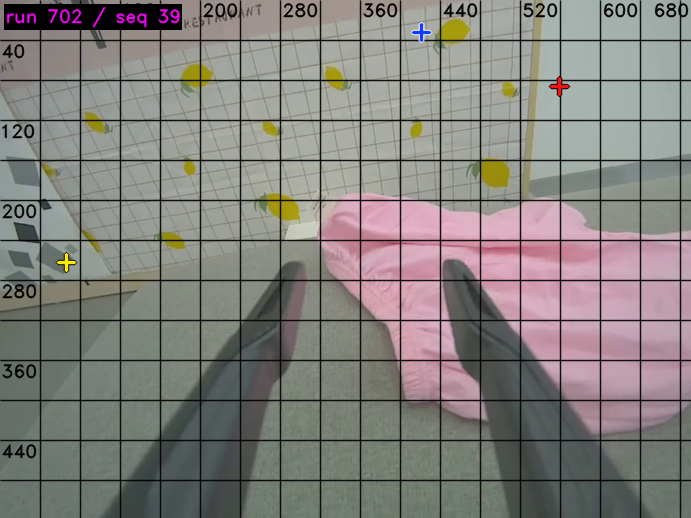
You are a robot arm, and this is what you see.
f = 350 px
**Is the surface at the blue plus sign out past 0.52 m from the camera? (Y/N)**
Y

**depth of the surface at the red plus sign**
I'd estimate 0.985 m.

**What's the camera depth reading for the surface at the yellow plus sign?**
Estimated at 1.083 m.

